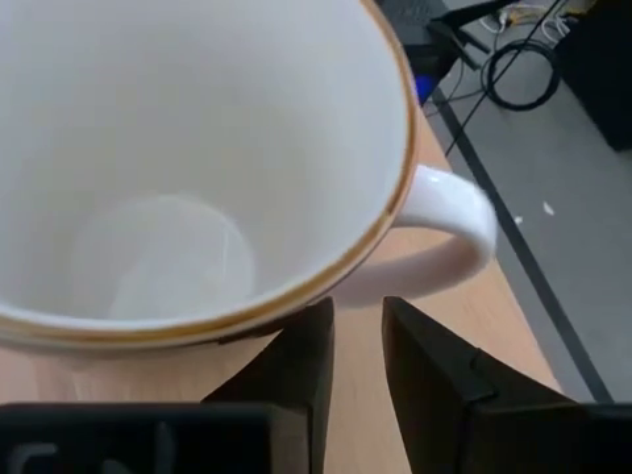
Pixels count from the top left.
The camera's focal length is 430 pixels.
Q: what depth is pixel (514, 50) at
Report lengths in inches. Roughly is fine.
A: 70 in
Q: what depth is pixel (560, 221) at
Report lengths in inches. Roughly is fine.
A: 67 in
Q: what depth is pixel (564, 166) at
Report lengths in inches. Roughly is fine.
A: 72 in
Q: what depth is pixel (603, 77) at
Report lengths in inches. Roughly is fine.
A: 73 in
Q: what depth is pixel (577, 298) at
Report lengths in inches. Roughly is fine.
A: 62 in
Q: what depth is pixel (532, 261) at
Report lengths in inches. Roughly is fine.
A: 62 in
